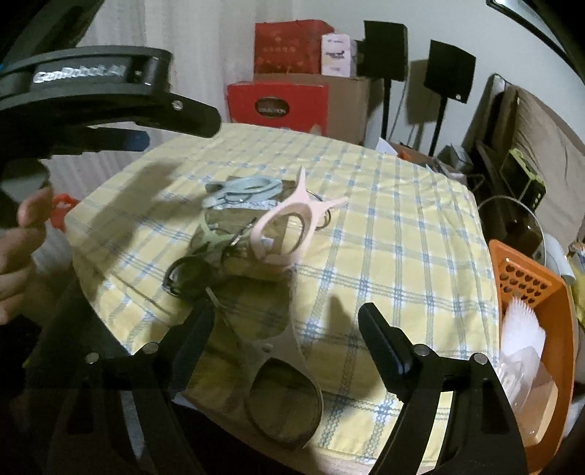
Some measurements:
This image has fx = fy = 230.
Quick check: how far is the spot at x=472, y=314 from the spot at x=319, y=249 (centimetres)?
Close to 14.9 cm.
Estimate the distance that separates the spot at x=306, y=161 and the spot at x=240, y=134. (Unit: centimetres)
roughly 17.2 cm
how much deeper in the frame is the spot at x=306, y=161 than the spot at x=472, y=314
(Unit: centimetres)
16.5 cm farther.
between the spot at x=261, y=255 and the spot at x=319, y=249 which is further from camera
My answer is the spot at x=319, y=249.
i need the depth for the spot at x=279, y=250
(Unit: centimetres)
Maybe 18.8 cm.
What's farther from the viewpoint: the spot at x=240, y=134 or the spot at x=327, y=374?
That would be the spot at x=240, y=134.
